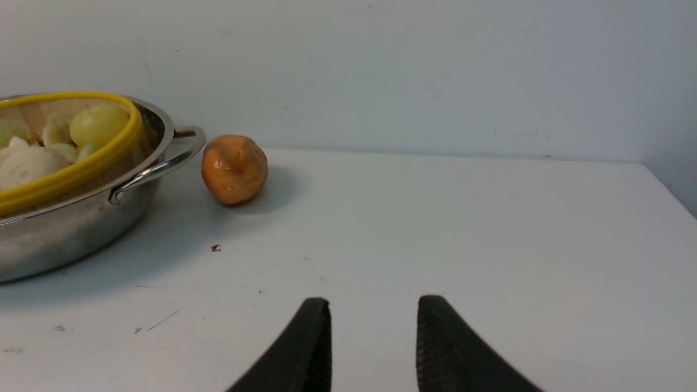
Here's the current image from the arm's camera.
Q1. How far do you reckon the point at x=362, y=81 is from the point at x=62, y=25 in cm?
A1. roughly 33.8 cm

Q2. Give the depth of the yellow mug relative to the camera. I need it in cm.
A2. not in the image

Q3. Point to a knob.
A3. not in frame

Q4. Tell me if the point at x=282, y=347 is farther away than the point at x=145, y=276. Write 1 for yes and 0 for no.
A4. 0

